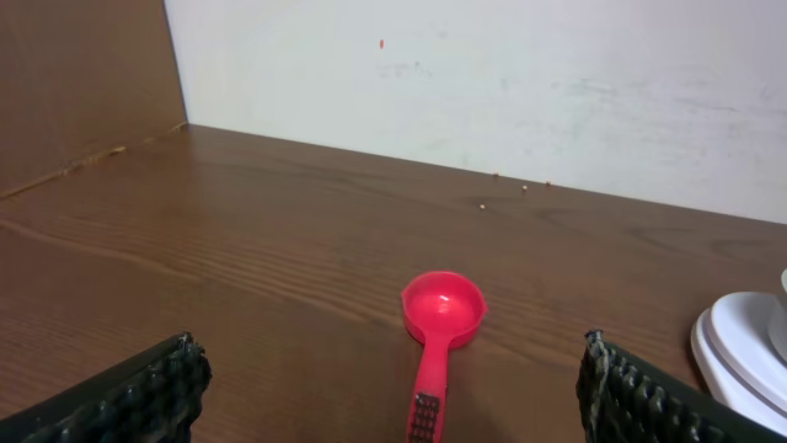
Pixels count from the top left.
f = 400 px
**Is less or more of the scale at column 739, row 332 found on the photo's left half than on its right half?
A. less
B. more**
A. less

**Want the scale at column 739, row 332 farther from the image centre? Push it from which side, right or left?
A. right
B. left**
B. left

